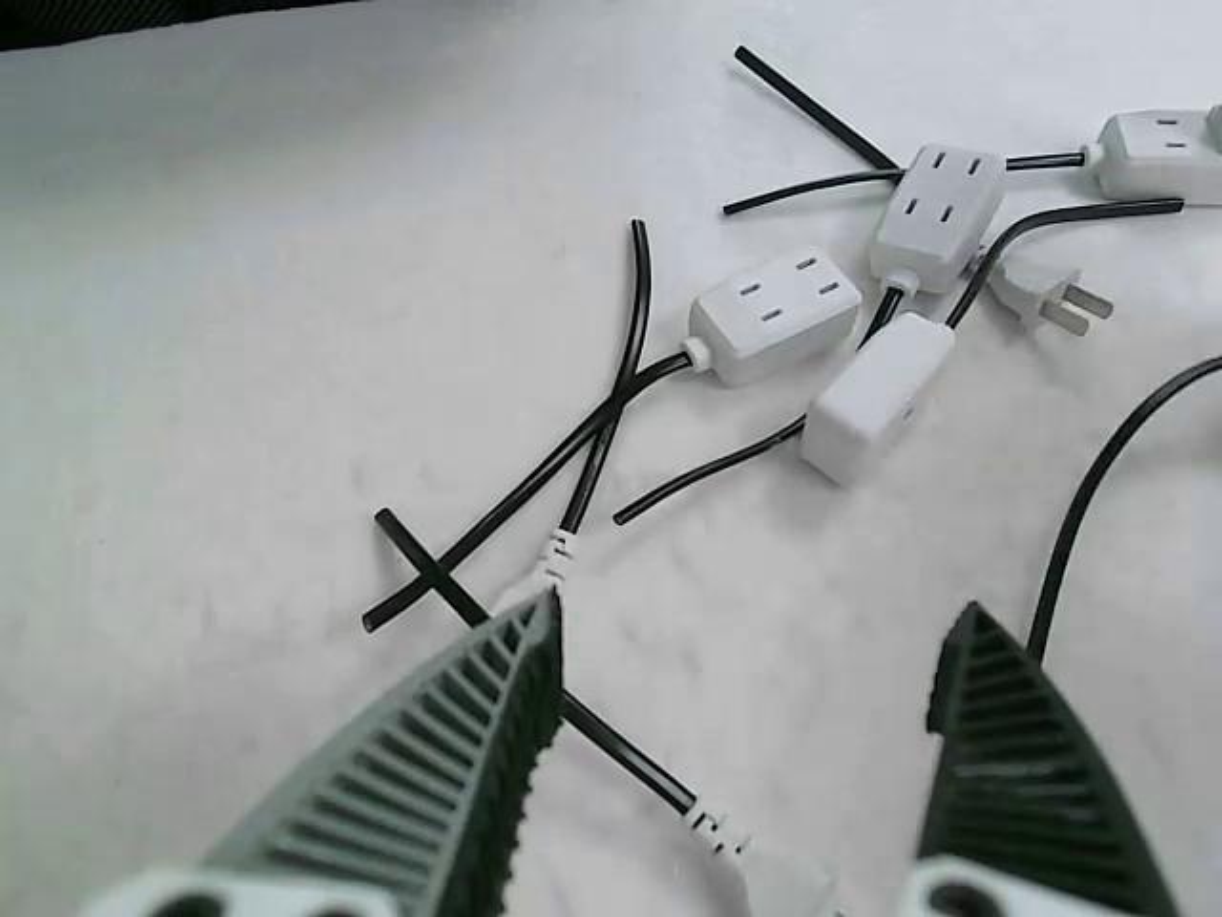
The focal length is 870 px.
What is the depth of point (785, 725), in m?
0.202
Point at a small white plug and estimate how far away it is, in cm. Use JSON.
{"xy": [1037, 291], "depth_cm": 24.3}
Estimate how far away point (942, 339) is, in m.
0.236
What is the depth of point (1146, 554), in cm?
21.8
